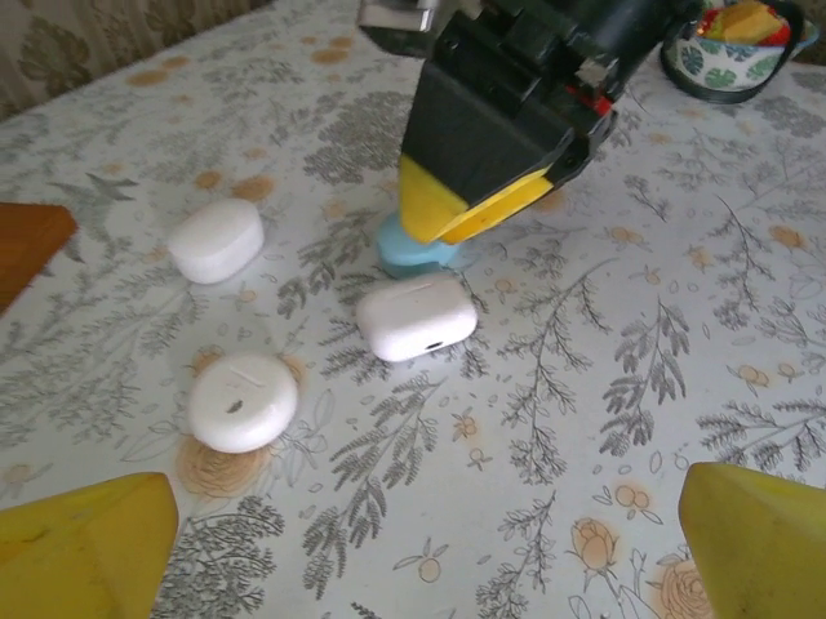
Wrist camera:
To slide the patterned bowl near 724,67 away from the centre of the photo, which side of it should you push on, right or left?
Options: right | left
left
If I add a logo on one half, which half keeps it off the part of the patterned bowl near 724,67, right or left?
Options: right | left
left
